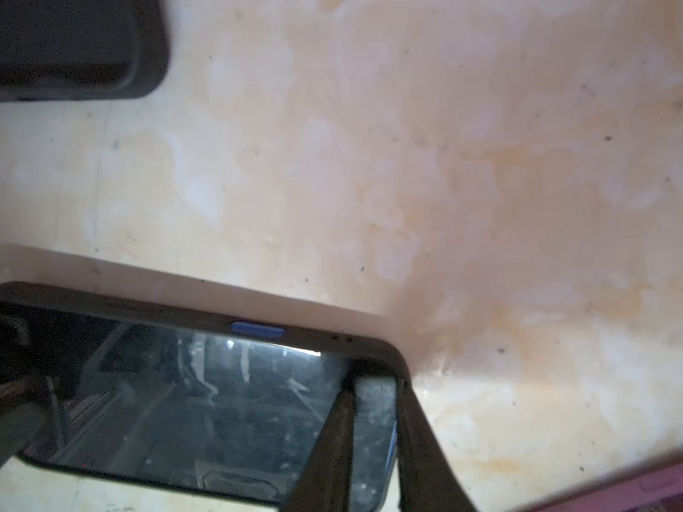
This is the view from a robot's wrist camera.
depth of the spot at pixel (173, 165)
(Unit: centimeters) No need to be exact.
9 centimeters

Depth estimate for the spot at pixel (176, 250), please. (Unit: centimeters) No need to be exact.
10 centimeters

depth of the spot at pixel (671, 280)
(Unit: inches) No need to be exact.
3 inches

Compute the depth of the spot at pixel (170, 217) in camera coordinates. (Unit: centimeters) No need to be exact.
10 centimeters

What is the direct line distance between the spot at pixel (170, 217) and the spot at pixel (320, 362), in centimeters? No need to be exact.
7 centimeters

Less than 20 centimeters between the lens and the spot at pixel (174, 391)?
yes

